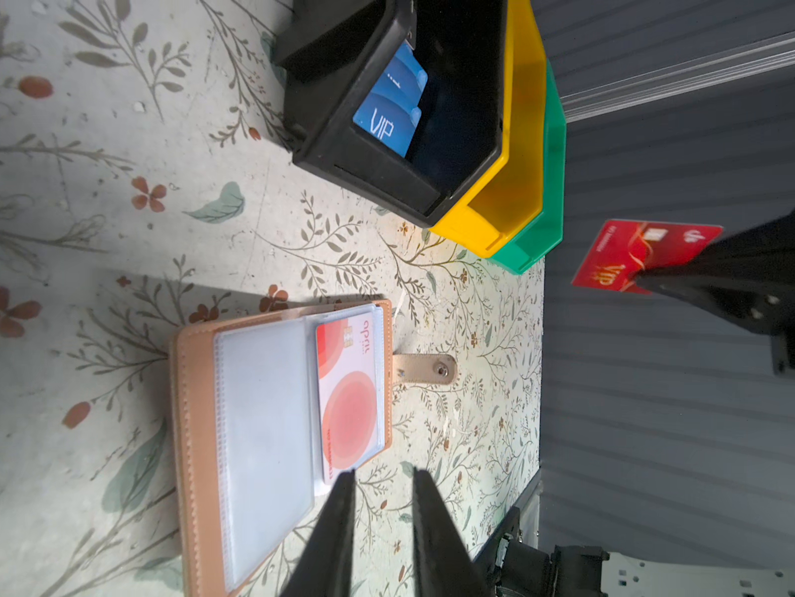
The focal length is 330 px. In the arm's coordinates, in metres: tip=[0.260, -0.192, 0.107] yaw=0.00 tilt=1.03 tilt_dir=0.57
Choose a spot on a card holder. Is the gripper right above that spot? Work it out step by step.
Card holder: pixel (198, 413)
Where the gripper would land: (249, 436)
Gap right in the image ≈ -0.022 m
Gap up in the image ≈ 0.015 m
Image right, in the arm's axes = (cos(yaw), sin(yaw)) = (cos(0.00), sin(0.00)) = (1.000, 0.000)
Image up, in the arm's axes = (-sin(yaw), cos(yaw)) = (0.000, 1.000)
Move = gap right × image right + gap up × image up = -0.022 × (1.000, 0.000) + 0.015 × (0.000, 1.000) = (-0.022, 0.015) m
Target = tip + move = (0.260, -0.192) + (-0.022, 0.015) = (0.238, -0.177) m
Distance to move = √((-0.022)² + 0.015²) = 0.027 m
Lined up (within 0.02 m)? 0.027 ≥ 0.02, so no
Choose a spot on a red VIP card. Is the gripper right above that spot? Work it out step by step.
Red VIP card: pixel (617, 257)
Where the gripper would land: (249, 436)
Gap right in the image ≈ 0.193 m
Gap up in the image ≈ 0.076 m
Image right, in the arm's axes = (cos(yaw), sin(yaw)) = (cos(0.00), sin(0.00)) = (1.000, 0.000)
Image up, in the arm's axes = (-sin(yaw), cos(yaw)) = (0.000, 1.000)
Move = gap right × image right + gap up × image up = 0.193 × (1.000, 0.000) + 0.076 × (0.000, 1.000) = (0.193, 0.076) m
Target = tip + move = (0.260, -0.192) + (0.193, 0.076) = (0.453, -0.116) m
Distance to move = √(0.193² + 0.076²) = 0.207 m
Lined up (within 0.02 m)? 0.207 ≥ 0.02, so no
